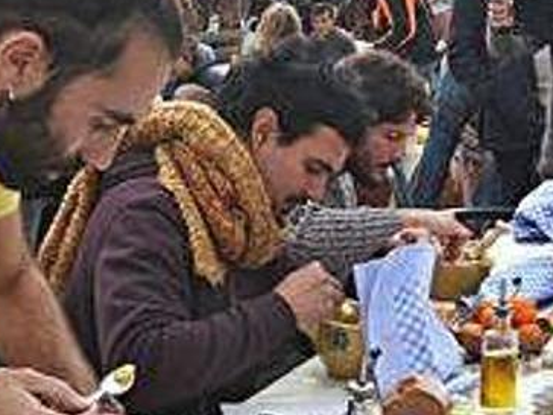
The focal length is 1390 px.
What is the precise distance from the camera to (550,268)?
118 inches

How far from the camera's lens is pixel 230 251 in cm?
238

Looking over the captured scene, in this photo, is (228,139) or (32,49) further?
(228,139)

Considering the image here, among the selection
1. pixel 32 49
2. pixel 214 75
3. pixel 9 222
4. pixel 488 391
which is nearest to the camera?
pixel 32 49

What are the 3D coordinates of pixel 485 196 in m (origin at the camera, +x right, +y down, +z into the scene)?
(0.85, -0.04, 5.69)

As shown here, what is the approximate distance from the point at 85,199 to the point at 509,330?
775mm

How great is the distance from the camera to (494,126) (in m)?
5.37

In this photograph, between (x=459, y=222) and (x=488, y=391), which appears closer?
(x=488, y=391)

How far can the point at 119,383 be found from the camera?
1.65 metres

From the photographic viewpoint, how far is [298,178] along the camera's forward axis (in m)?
2.50

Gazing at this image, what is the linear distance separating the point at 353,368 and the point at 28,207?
5.02ft

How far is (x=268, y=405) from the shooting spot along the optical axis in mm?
2197

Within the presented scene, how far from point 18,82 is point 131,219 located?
0.81m

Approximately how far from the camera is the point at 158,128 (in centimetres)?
237

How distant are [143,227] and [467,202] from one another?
158 inches

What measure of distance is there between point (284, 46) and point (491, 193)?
3135 mm

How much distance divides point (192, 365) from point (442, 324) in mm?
509

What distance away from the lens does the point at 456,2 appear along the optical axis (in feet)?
17.8

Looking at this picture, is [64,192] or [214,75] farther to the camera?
[214,75]

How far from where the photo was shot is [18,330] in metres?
1.93

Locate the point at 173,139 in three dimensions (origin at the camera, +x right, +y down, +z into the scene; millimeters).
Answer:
(-176, -117, 2368)

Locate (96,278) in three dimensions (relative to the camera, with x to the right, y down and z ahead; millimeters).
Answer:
(-291, 116, 2233)

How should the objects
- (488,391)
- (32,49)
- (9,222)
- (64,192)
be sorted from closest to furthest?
(32,49) → (9,222) → (488,391) → (64,192)
